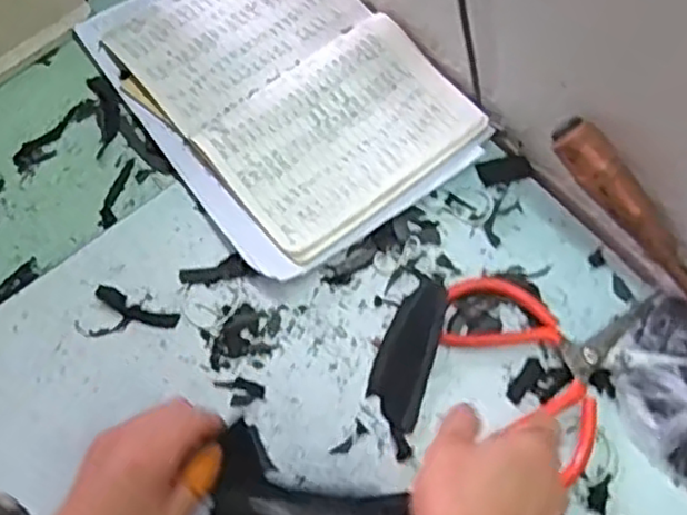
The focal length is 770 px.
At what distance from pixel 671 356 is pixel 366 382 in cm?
22.2

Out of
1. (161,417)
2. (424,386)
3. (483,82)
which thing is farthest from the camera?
(483,82)

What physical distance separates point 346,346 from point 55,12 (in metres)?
0.381

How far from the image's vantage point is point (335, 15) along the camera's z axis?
66.4cm

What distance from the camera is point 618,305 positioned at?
0.601 m

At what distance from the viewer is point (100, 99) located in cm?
64.5

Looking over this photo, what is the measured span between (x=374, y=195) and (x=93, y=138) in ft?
0.786

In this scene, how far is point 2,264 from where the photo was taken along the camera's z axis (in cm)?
58.2

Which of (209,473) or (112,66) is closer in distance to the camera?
(209,473)

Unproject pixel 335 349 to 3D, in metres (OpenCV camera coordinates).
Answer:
(-0.006, 0.068, 0.573)

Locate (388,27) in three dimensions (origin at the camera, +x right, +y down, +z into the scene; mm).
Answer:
(39, -197, 650)

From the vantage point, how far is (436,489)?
37.5 cm

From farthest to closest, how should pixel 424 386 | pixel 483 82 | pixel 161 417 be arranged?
pixel 483 82 > pixel 424 386 > pixel 161 417

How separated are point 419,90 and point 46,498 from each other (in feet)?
1.372

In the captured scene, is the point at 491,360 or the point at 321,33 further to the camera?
the point at 321,33

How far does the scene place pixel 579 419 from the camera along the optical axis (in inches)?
21.96

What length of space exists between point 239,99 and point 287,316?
187mm

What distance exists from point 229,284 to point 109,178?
0.138 metres

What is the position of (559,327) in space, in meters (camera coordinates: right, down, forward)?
(0.161, 0.052, 0.583)

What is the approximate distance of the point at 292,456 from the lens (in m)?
0.541

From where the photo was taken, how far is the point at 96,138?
629mm

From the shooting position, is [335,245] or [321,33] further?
[321,33]

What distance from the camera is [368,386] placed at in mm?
563
